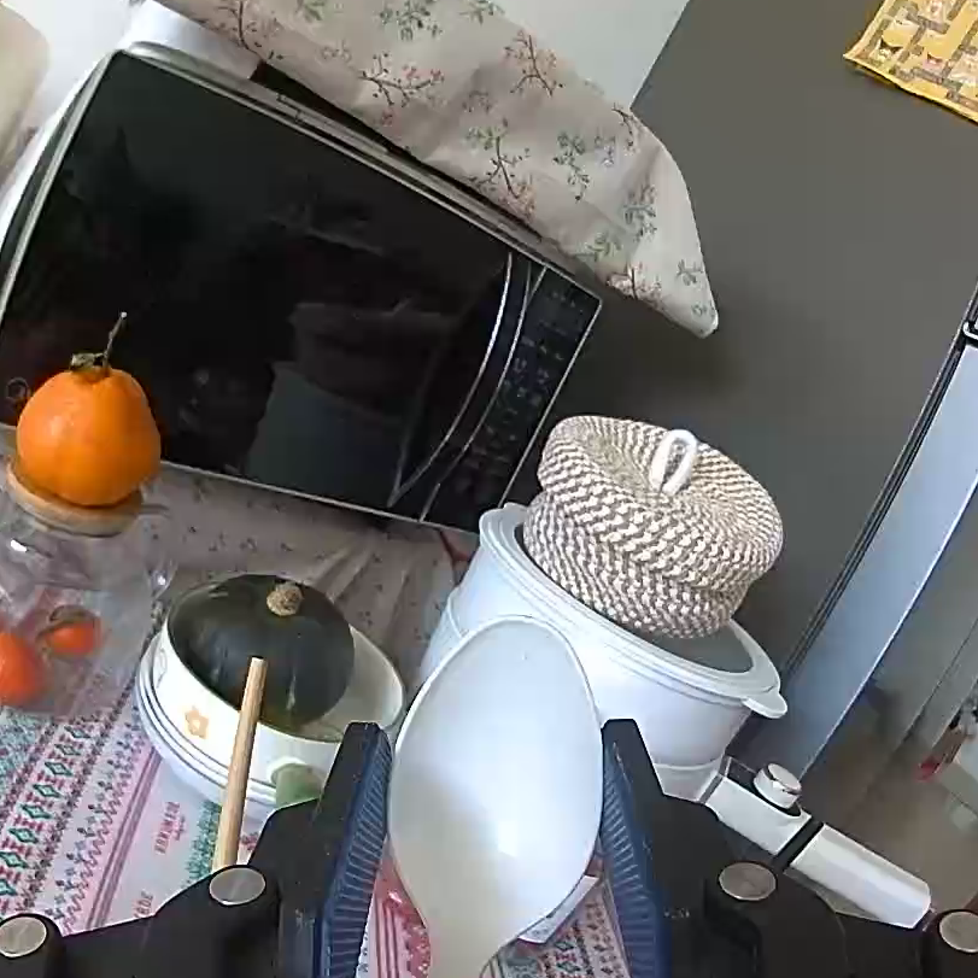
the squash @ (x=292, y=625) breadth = 0.109 metres
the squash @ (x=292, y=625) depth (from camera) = 0.402 metres
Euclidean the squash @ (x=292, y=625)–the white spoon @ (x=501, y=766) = 0.303 metres
